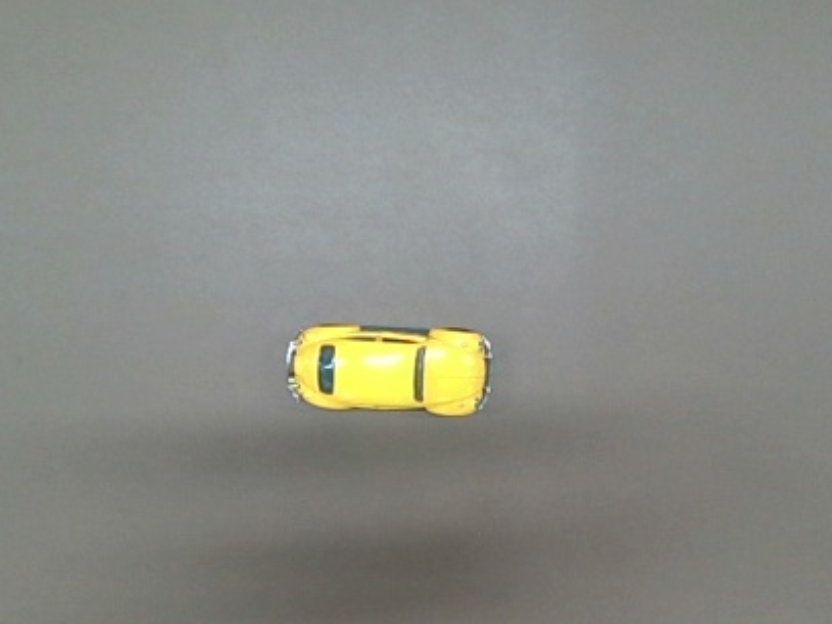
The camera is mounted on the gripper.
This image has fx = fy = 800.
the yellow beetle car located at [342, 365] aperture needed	2 inches
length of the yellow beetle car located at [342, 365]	4 inches
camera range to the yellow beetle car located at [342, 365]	16 inches
